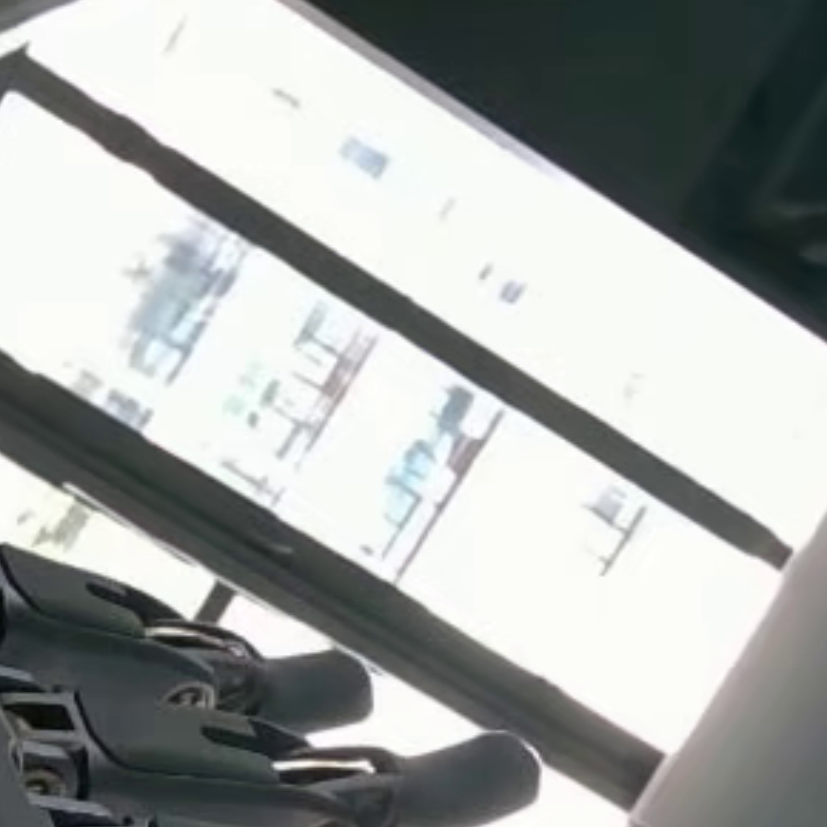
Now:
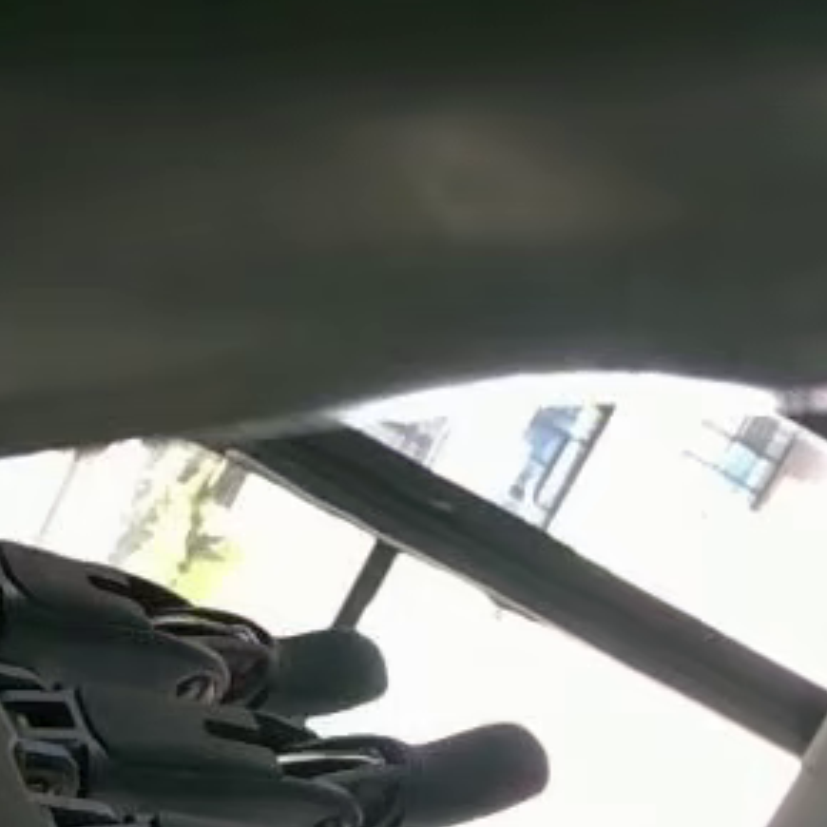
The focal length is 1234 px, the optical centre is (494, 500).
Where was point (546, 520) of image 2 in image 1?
[396, 577]
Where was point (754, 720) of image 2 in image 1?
[587, 775]
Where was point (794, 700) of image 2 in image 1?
[625, 756]
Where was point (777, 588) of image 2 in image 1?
[613, 647]
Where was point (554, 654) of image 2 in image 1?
[392, 705]
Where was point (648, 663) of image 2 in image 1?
[485, 716]
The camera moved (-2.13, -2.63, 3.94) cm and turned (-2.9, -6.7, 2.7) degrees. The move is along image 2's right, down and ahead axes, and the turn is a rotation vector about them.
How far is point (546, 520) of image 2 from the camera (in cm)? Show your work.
In image 1: (396, 577)
Lens distortion: small
Corrected for the turn = (396, 577) rotated by (2.9, 6.7, -2.7) degrees = (543, 515)
Shift in y = 515 - 520 = -5 px, too small to triangulate
Depth by eye ~ 306.1 cm
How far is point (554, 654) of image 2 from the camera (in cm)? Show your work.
In image 1: (392, 705)
Lens distortion: small
Corrected for the turn = (392, 705) rotated by (2.9, 6.7, -2.7) degrees = (545, 642)
Shift in y = 642 - 654 = -12 px
Pixels from centre = 642 - 500 = 142 px
Depth = (focal length * move down - pixels from centre * move ahead) / shift = (1234 * (-2.63) - 142 * 3.94) / (-12) = (-3245.42 - 559.48) / (-12) = -3804.9 / (-12) = 317.1 cm
